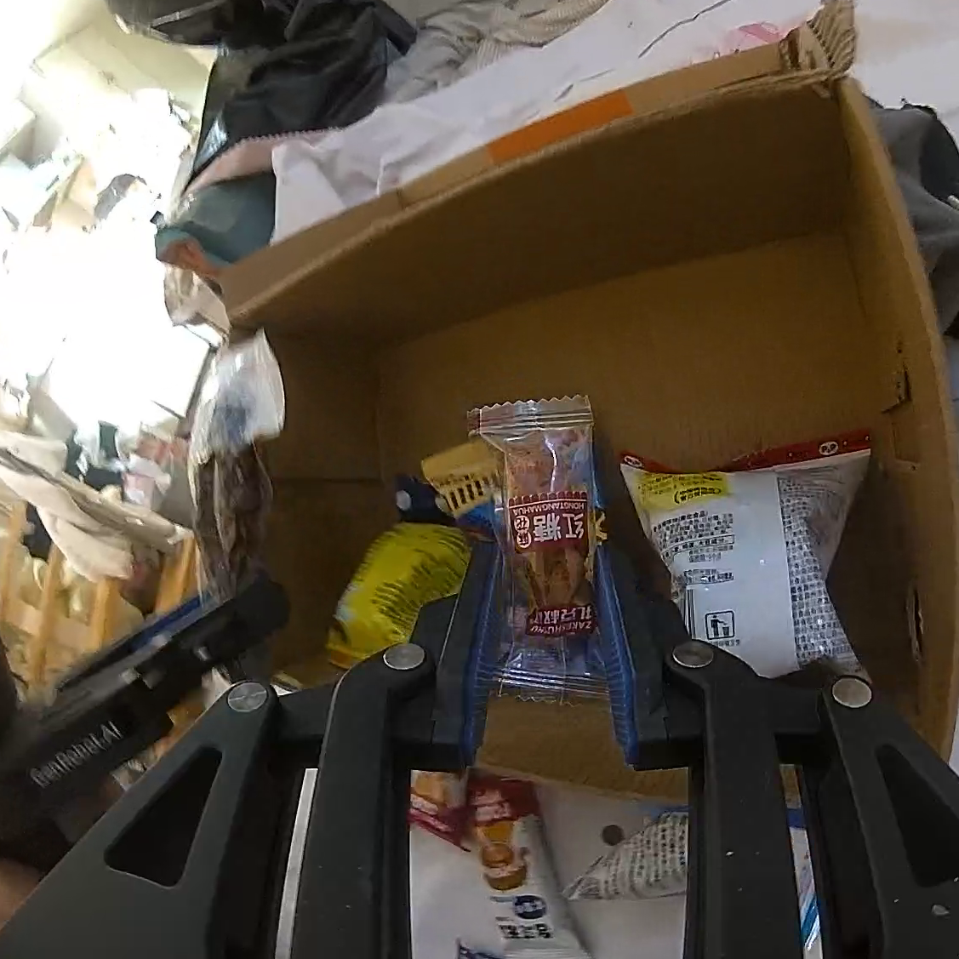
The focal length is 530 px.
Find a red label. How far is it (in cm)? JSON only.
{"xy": [543, 520], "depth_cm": 12.1}
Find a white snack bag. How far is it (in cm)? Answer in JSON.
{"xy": [746, 539], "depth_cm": 14.6}
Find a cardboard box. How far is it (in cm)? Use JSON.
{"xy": [694, 248], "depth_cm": 20.3}
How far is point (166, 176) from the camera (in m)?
2.160
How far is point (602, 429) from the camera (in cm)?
23.3
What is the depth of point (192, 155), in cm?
71.6
